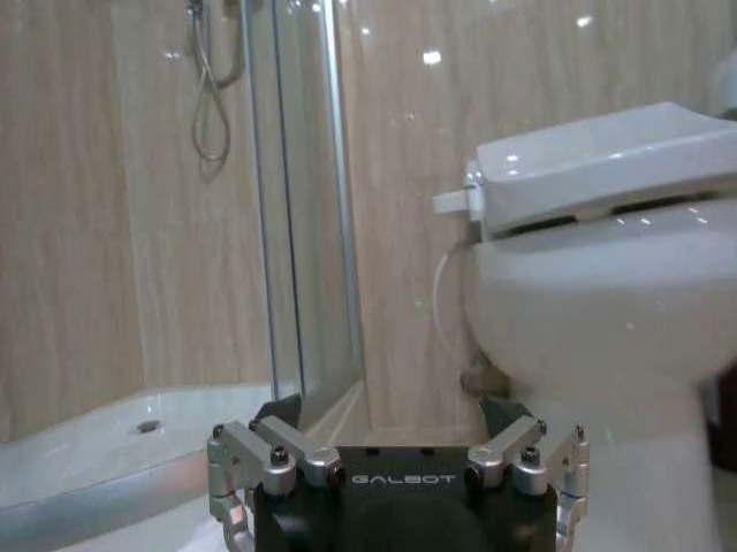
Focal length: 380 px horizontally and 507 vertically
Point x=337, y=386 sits 104.6 centimetres from the camera.
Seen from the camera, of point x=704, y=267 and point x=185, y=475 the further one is point x=185, y=475.
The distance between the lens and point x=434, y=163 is 121.0 centimetres.
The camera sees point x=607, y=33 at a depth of 110.0 centimetres.
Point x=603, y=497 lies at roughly 57.6 centimetres from the camera.
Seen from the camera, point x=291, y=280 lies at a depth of 88.0 centimetres.
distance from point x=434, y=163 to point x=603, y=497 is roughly 84.2 centimetres
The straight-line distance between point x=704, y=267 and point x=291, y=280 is 72.4 centimetres.
